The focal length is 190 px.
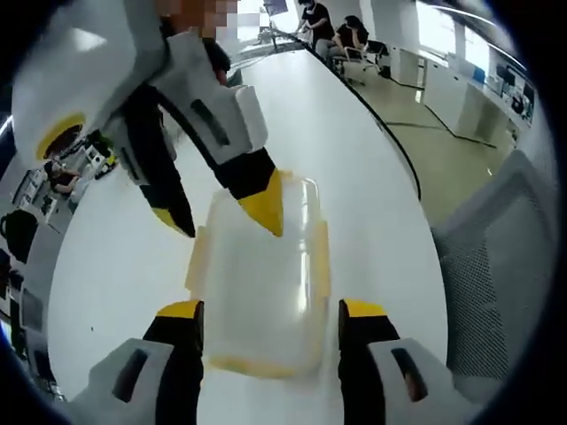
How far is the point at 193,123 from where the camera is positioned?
6.2cm

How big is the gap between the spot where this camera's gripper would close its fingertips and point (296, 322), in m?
0.070

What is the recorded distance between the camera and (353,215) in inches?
8.86

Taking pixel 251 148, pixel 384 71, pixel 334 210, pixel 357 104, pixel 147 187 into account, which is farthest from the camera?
pixel 384 71

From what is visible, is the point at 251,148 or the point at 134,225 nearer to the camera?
the point at 251,148

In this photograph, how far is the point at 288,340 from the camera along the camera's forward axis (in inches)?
5.98

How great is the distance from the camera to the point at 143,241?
27.7 cm

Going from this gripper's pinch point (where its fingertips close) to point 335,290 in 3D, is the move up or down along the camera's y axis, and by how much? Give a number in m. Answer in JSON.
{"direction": "down", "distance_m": 0.030}

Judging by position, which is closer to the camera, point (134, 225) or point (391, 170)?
point (391, 170)

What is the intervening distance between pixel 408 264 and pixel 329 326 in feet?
0.374

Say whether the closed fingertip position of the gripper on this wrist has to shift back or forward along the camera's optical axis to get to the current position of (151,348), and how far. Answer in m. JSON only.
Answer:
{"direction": "back", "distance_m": 0.078}

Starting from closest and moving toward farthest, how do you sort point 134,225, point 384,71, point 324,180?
point 324,180 < point 134,225 < point 384,71

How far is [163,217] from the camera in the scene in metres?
0.132

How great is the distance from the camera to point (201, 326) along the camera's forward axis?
0.268ft

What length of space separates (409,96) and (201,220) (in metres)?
3.210

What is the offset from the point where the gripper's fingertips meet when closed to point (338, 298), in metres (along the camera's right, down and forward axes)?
(0.063, 0.038, 0.050)

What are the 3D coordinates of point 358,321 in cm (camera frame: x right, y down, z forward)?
(3.9, 5.4, 7.7)

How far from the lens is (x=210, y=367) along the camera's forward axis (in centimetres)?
15.0

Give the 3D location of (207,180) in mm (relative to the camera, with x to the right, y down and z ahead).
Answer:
(-133, -62, 323)

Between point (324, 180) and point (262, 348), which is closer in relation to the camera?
point (262, 348)

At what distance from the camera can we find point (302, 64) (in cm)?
72.1

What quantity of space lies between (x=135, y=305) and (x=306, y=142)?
41.2 centimetres

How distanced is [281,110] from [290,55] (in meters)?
1.021

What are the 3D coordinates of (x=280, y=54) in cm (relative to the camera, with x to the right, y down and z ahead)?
(0.1, -123.5, 105.9)

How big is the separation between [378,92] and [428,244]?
2.917 m

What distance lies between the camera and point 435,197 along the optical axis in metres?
1.055

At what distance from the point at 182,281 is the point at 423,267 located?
1.007 ft
